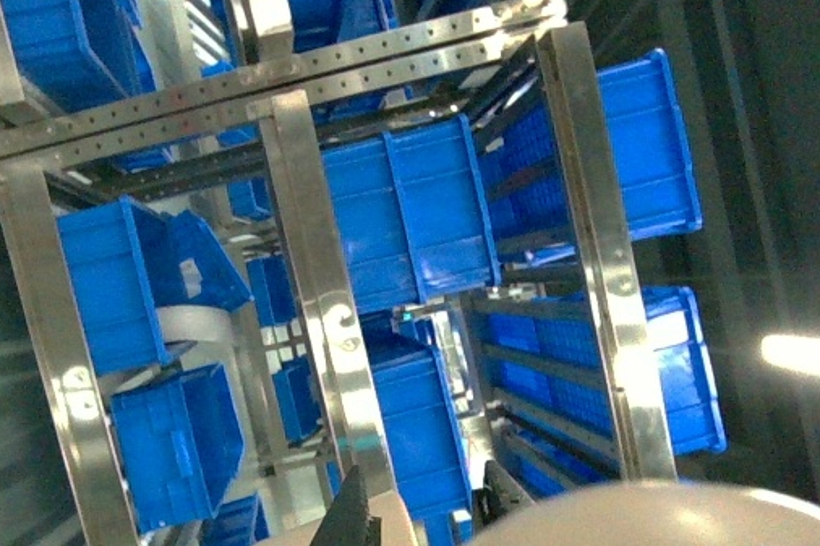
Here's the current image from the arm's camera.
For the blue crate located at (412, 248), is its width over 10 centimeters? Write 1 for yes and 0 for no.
1
